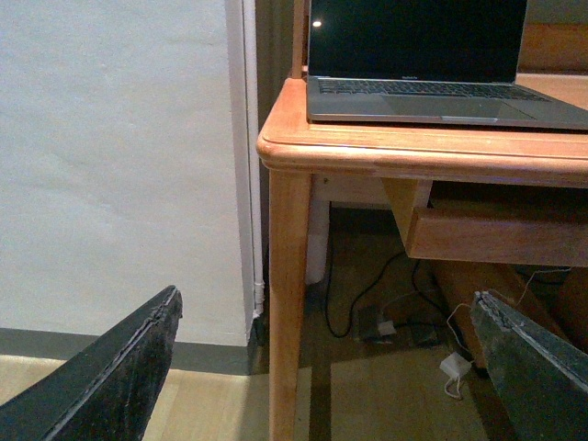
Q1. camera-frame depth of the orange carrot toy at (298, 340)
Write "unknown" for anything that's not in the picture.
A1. unknown

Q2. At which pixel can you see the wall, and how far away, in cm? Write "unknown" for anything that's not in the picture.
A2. (110, 156), 65.5 centimetres

